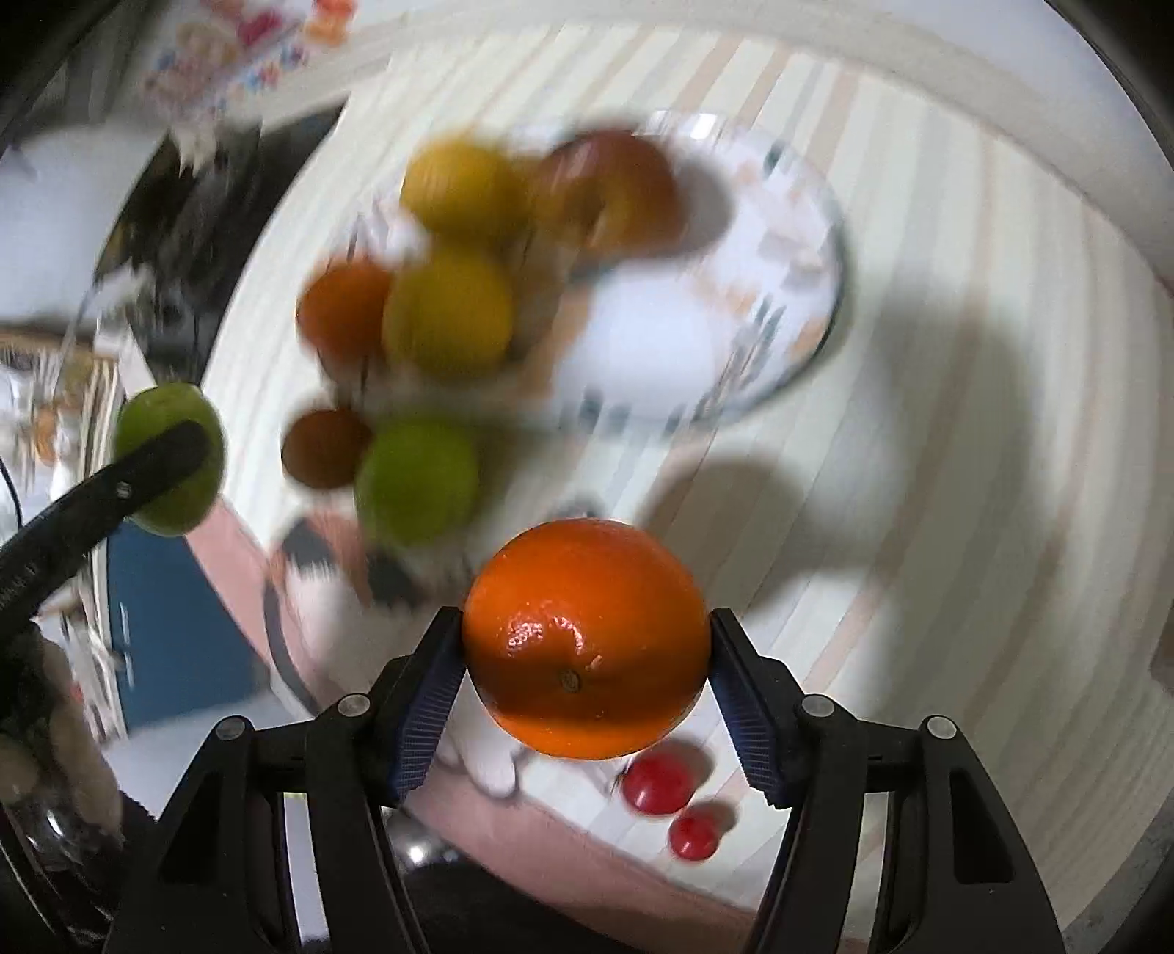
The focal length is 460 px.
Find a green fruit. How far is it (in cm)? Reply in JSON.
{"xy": [417, 472], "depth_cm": 17.8}
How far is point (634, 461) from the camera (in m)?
0.190
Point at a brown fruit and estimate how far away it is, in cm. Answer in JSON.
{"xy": [323, 445], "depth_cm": 20.3}
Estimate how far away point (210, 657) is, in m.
1.119
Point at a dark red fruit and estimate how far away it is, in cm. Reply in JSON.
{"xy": [658, 783], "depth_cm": 16.1}
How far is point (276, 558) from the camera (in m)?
0.275
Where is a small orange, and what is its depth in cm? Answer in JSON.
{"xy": [585, 621], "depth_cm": 9.0}
